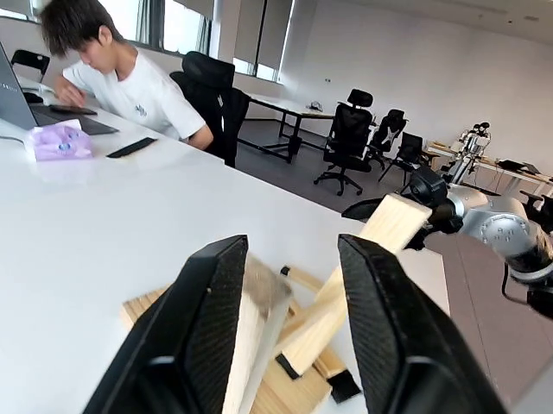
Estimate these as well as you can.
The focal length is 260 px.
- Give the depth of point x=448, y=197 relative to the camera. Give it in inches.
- In camera coordinates, point x=448, y=197 has a depth of 14 in.
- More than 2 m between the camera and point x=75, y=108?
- No.
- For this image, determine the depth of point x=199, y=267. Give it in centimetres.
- Seen from the camera, point x=199, y=267 lies at a depth of 7 cm.
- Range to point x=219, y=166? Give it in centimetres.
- The estimated depth of point x=219, y=166 from the camera is 91 cm.
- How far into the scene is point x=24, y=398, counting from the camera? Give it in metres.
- The estimated depth of point x=24, y=398 from the camera is 0.23 m.
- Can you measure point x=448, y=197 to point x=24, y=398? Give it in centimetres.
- A string stretched from point x=448, y=197 to point x=24, y=398 would measure 52 cm.
